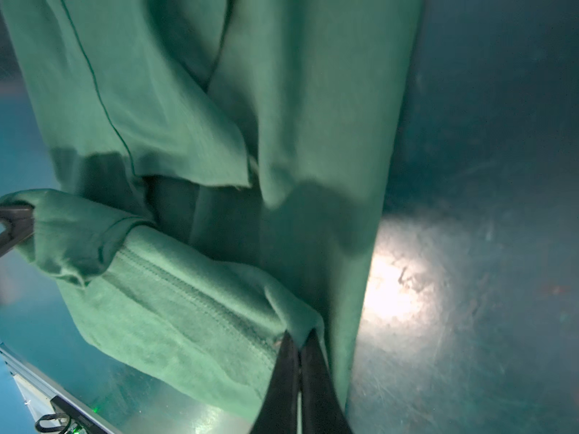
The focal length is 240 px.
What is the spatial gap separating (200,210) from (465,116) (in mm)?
133

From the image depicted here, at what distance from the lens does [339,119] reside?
0.099 metres

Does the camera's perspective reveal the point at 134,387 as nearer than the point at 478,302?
No

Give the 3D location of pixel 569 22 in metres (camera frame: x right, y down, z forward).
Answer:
(0.087, -0.056, 0.071)

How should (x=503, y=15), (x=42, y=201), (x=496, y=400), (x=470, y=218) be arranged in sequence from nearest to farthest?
(x=503, y=15), (x=470, y=218), (x=496, y=400), (x=42, y=201)

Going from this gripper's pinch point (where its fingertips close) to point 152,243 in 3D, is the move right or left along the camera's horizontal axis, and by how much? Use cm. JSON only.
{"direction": "left", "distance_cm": 7.1}

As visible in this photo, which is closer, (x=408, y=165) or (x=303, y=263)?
(x=408, y=165)

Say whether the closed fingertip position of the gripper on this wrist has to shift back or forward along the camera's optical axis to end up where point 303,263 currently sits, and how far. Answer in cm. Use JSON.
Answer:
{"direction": "forward", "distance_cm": 3.0}

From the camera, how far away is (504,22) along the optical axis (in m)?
0.077

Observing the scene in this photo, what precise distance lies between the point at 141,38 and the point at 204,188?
76 mm

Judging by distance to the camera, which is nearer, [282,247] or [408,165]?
[408,165]

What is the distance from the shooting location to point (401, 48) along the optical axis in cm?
8.6

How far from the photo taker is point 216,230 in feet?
0.461

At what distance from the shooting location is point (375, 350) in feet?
0.460

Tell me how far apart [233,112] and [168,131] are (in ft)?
0.136

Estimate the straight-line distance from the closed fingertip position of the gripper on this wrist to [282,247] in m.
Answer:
0.045

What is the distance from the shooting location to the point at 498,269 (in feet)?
0.334

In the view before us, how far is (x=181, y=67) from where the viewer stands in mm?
116

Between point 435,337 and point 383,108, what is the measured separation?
107mm

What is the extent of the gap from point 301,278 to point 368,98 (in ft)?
0.278

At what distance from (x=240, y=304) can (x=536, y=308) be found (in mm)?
124

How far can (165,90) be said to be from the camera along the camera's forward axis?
119 mm

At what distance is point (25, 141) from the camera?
22.1 centimetres

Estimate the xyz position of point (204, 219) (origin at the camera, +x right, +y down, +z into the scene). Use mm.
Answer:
(-49, 1, 141)

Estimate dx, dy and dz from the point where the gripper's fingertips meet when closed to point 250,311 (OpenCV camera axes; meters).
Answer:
(-0.017, -0.008, 0.012)

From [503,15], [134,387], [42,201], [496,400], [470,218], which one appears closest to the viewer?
[503,15]

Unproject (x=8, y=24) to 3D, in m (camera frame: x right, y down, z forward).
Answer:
(-0.201, -0.129, 0.171)
